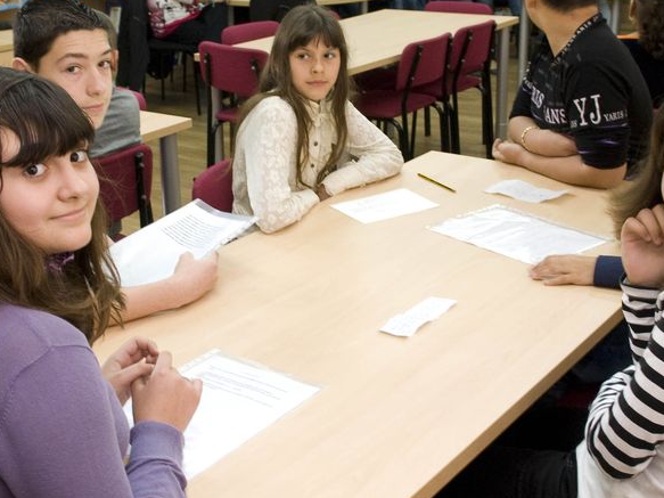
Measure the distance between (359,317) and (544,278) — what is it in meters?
0.39

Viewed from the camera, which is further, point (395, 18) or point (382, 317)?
point (395, 18)

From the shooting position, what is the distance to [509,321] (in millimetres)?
1831

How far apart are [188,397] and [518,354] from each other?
580 millimetres

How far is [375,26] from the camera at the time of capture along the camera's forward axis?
5491mm

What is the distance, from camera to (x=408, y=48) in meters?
4.64

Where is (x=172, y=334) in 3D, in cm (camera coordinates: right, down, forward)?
(-28, 15, 179)

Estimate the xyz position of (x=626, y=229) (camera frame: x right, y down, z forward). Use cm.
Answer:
(46, -3, 165)

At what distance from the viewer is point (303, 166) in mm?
2600

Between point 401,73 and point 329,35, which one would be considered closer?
point 329,35

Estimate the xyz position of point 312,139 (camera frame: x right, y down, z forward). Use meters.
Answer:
(-0.05, -0.28, 2.68)

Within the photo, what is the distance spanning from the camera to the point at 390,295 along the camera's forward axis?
194 centimetres

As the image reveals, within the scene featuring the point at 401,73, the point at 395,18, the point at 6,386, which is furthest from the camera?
the point at 395,18

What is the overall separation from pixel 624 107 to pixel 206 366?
146 cm

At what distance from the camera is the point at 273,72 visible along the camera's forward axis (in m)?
2.63

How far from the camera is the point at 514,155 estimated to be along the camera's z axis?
2731mm

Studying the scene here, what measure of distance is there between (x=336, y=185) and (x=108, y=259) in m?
1.10

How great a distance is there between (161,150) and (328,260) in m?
1.40

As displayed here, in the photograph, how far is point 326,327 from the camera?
181 centimetres

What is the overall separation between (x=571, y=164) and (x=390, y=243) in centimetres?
64

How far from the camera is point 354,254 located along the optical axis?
216cm

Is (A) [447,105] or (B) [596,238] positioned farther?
(A) [447,105]

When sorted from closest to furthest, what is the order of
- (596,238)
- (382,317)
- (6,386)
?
(6,386), (382,317), (596,238)
